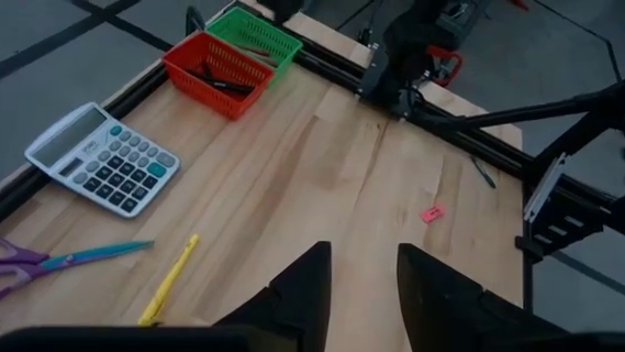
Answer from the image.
Let's figure out how wide the orange bin is.
1) 16.2cm
2) 30.6cm
3) 109.9cm
4) 58.0cm
1)
